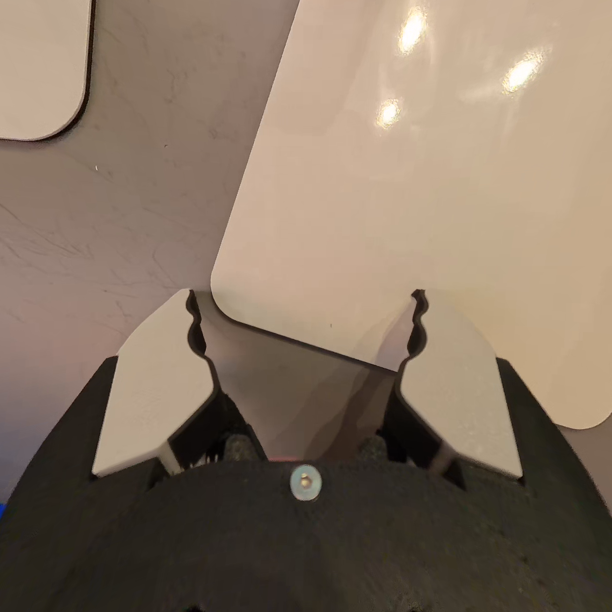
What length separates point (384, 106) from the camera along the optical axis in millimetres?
138

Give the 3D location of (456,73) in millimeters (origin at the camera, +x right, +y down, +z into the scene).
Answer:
(81, -126, 139)

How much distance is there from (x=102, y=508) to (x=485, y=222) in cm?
18.3

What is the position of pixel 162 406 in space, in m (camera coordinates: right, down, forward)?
(-0.037, 0.026, 0.067)

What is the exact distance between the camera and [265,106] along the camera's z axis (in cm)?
13.8

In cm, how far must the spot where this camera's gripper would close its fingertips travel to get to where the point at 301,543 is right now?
11.3

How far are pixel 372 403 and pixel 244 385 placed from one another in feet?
0.229

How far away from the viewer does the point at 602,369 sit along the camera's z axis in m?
0.140

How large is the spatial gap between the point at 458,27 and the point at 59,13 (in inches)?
8.27

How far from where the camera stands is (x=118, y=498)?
5.0cm

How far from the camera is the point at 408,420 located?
2.62 inches

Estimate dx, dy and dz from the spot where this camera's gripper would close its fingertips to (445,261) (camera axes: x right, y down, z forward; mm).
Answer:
(75, -14, -4)

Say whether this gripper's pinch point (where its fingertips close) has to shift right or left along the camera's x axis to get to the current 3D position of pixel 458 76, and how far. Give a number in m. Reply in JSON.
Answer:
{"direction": "right", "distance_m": 0.082}

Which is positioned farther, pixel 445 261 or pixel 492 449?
pixel 445 261

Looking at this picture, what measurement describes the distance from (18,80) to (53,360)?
146mm

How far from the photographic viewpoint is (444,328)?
3.69 inches

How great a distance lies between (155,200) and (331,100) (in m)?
0.109

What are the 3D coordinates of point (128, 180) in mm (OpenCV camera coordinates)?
(-95, -67, 137)

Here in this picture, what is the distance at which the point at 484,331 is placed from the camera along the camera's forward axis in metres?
0.139

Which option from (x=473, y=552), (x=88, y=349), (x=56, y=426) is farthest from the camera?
(x=88, y=349)

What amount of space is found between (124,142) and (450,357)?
18.5 cm

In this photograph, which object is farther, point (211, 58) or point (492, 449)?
point (211, 58)

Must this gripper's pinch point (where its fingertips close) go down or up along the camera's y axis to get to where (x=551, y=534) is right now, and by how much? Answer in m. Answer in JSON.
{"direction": "down", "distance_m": 0.051}

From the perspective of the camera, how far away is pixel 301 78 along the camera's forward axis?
13.8 cm

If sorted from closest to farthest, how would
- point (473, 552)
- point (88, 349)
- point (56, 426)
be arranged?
point (473, 552) → point (56, 426) → point (88, 349)

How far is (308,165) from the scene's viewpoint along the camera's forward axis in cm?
13.8
